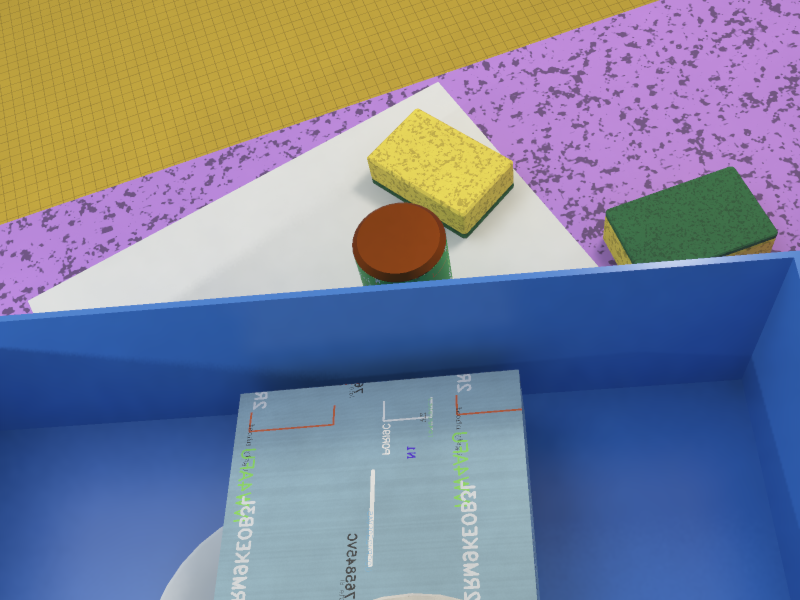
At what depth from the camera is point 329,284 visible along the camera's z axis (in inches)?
30.93

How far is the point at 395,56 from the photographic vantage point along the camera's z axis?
1.810 meters

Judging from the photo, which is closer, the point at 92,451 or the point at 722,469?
the point at 722,469

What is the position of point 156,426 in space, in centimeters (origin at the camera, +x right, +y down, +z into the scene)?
(-19.0, 9.9, 73.7)

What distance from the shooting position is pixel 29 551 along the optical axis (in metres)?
0.698

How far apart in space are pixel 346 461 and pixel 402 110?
38.2 centimetres

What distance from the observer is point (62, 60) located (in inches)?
75.69

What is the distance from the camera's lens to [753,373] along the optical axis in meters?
0.661

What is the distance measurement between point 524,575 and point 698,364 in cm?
21.9

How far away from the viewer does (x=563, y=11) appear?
181.3 cm

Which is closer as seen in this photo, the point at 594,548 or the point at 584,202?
the point at 594,548

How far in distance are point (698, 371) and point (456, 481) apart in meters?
0.211

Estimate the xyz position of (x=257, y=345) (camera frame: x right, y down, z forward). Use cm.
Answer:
(-9.6, 3.1, 63.5)

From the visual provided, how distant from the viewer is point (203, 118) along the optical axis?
1792 mm

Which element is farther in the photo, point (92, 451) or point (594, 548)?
point (92, 451)

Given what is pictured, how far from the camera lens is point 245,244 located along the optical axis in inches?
32.18

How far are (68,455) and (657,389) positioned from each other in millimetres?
453

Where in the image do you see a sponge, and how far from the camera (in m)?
(690,222), 0.726 m
